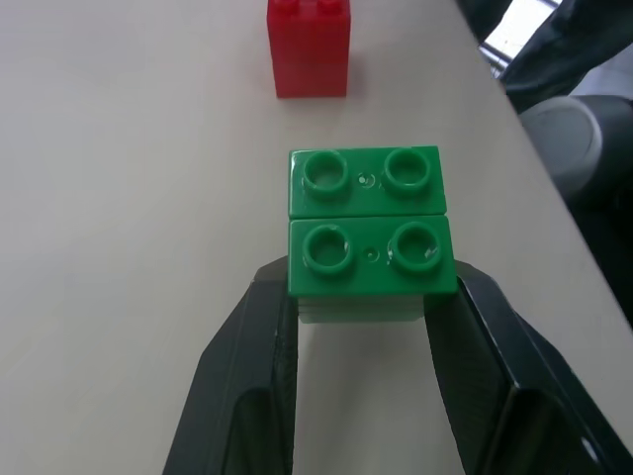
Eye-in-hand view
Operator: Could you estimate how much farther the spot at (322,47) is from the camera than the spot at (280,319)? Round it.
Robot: 9 centimetres
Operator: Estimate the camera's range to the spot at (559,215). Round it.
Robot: 15 centimetres
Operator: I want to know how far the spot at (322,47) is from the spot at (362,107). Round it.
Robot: 3 centimetres
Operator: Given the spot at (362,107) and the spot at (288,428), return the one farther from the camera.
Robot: The spot at (362,107)
